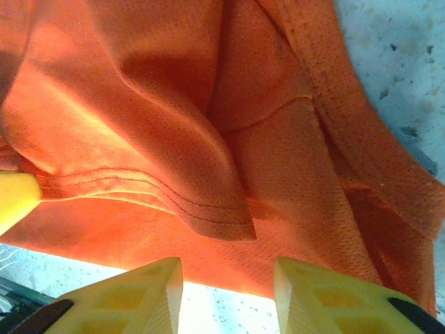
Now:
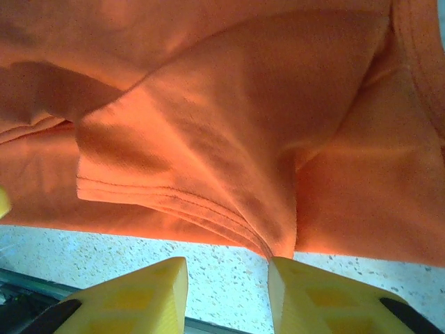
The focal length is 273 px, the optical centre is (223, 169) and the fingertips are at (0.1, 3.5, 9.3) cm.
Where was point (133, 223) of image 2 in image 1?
[86, 251]
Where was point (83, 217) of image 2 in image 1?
[47, 241]
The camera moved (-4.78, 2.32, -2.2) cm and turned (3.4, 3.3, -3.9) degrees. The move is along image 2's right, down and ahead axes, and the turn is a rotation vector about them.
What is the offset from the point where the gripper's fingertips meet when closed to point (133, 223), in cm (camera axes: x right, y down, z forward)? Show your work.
In image 1: (86, 251)
Lens distortion: small
Corrected for the turn = (86, 251) rotated by (-3.4, -3.3, 3.9) degrees = (57, 261)
Parallax in x = 57 - 133 = -76 px
Pixels from centre = 57 - 223 = -166 px
Depth = (focal length × move right - pixels from centre × move ahead) / parallax = (273 × (-4.78) - (-166) × (-2.2)) / (-76) = (-1304.94 - 365.2) / (-76) = -1670.14 / (-76) = 22.0 cm
Right of the camera = (x - centre x) × depth / focal length = (133 - 223) × 22.0 / 273 = -7.3 cm
Down from the camera = (y - centre y) × depth / focal length = (223 - 169) × 22.0 / 273 = 4.4 cm
From the fingertips = (right, down, depth) - fingertips = (-7.3, 4.4, 22.0) - (0.1, 3.5, 9.3) = (-7.4, 0.9, 12.7) cm
Would closing now pinch that exact spot? no
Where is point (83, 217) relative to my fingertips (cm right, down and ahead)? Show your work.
In image 1: (47, 241)
Lens distortion: small
Corrected for the turn = (47, 241) rotated by (-3.4, -3.3, 3.9) degrees = (15, 248)
Parallax in x = 15 - 83 = -68 px
Pixels from centre = 15 - 223 = -208 px
Depth = (focal length × move right - pixels from centre × move ahead) / parallax = (273 × (-4.78) - (-208) × (-2.2)) / (-68) = (-1304.94 - 457.6) / (-68) = -1762.54 / (-68) = 25.9 cm
Right of the camera = (x - centre x) × depth / focal length = (83 - 223) × 25.9 / 273 = -13.3 cm
Down from the camera = (y - centre y) × depth / focal length = (217 - 169) × 25.9 / 273 = 4.6 cm
From the fingertips = (right, down, depth) - fingertips = (-13.3, 4.6, 25.9) - (0.1, 3.5, 9.3) = (-13.4, 1.1, 16.6) cm
Would closing now pinch that exact spot? no
